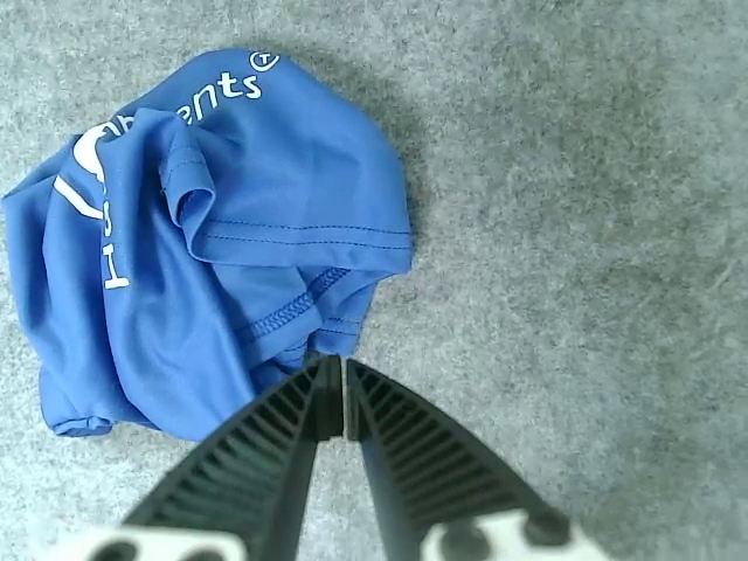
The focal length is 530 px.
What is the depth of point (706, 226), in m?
0.239
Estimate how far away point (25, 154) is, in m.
0.267
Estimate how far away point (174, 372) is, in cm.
22.8
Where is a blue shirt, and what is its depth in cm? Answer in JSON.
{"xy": [212, 236], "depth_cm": 20.9}
